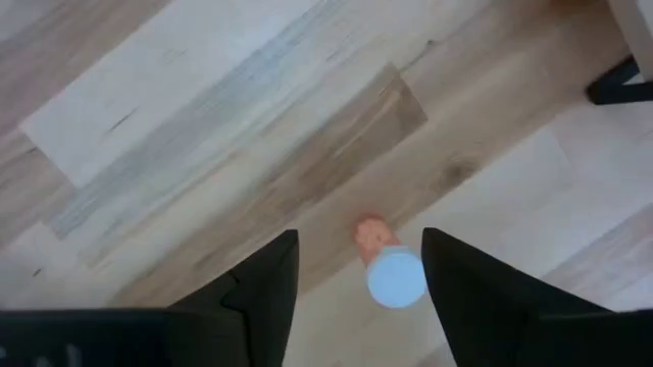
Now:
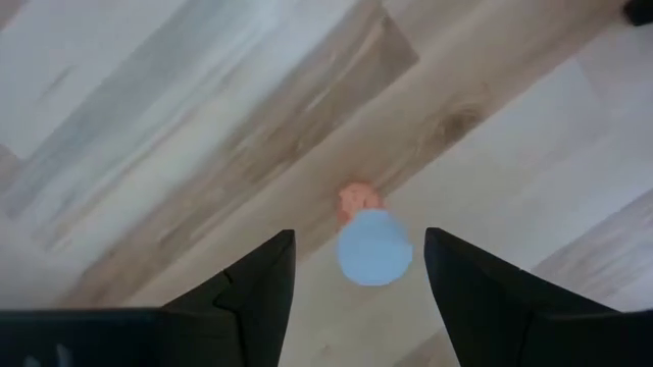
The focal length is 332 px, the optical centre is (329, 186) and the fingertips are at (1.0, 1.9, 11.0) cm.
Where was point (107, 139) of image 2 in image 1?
[158, 172]
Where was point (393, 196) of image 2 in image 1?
[404, 229]
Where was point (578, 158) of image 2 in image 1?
[554, 203]
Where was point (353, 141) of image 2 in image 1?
[371, 183]
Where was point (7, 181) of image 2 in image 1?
[61, 207]
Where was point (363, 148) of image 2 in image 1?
[379, 189]
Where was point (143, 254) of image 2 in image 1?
[180, 273]
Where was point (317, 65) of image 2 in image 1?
[344, 121]
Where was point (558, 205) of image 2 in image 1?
[539, 240]
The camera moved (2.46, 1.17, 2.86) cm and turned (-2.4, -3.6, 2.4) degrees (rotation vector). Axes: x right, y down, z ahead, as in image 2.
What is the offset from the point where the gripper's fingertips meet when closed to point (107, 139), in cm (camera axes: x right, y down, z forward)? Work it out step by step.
Same point in image 1: (158, 172)
Lens distortion: small
With the camera's turn undone = (158, 172) rotated by (2.4, 3.6, -2.4) degrees = (183, 165)
Parallax in x = 183 - 107 = 76 px
Pixels from centre = 183 - 329 = -146 px
Depth = (focal length · move right - pixels from centre · move ahead) / parallax = (332 · 2.46 - (-146) · 2.86) / 76 = (816.72 - (-417.56)) / 76 = 1234.28 / 76 = 16.2 cm
Right of the camera ≈ -11.0 cm
Down from the camera ≈ -2.4 cm
From the fingertips = (right, down, depth) - fingertips = (-11.0, -2.4, 16.2) - (1.0, 1.9, 11.0) = (-12.0, -4.3, 5.2) cm
Between the fingers? no
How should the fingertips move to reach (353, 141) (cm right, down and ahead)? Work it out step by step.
Same point in image 1: (371, 183)
Lens distortion: small
With the camera's turn undone = (371, 183) rotated by (2.4, 3.6, -2.4) degrees = (392, 167)
Parallax in x = 392 - 353 = 39 px
Pixels from centre = 392 - 329 = 63 px
Depth = (focal length · move right - pixels from centre · move ahead) / parallax = (332 · 2.46 - 63 · 2.86) / 39 = (816.72 - 180.18) / 39 = 636.54 / 39 = 16.3 cm
Right of the camera = (x - centre x) · depth / focal length = (353 - 329) · 16.3 / 332 = 1.2 cm
Down from the camera = (y - centre y) · depth / focal length = (141 - 186) · 16.3 / 332 = -2.2 cm
From the fingertips = (right, down, depth) - fingertips = (1.2, -2.2, 16.3) - (1.0, 1.9, 11.0) = (0.2, -4.1, 5.3) cm
Between the fingers? no
